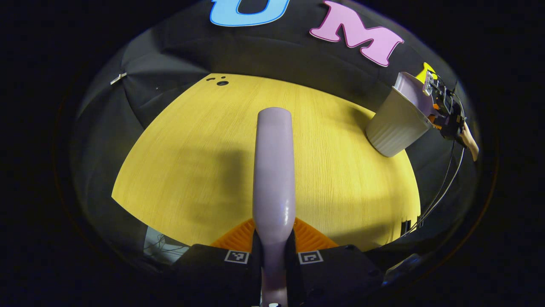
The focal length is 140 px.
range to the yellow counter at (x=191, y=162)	28.5 cm.
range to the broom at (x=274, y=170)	11.8 cm.
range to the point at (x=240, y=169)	29.7 cm.
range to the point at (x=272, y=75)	54.7 cm.
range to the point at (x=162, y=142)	29.9 cm.
